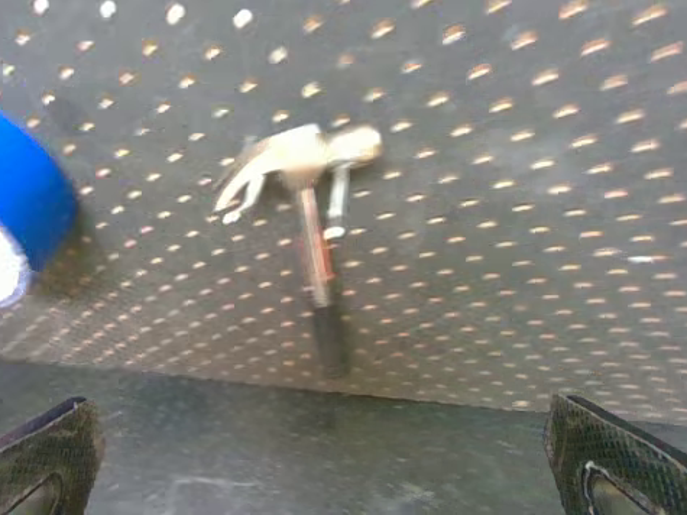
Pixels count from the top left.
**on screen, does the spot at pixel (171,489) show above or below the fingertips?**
below

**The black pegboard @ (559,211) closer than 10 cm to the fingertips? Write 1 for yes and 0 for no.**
0

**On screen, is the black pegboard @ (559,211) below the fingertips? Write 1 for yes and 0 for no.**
0

